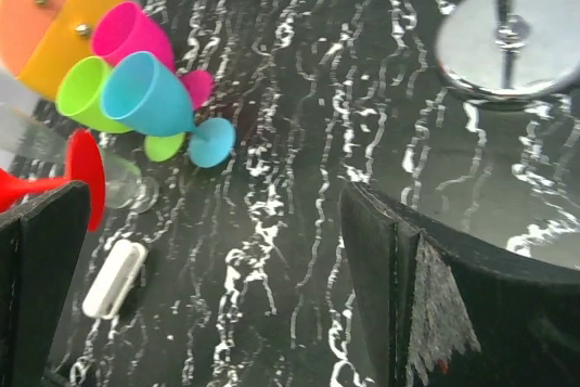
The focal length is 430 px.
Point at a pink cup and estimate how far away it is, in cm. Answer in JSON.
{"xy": [114, 28], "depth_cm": 56.4}
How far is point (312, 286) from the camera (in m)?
0.444
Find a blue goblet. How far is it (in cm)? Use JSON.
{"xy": [157, 108], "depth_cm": 46.0}
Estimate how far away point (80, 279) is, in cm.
62.2
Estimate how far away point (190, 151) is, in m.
0.607
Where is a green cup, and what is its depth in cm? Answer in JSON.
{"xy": [78, 99], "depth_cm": 54.6}
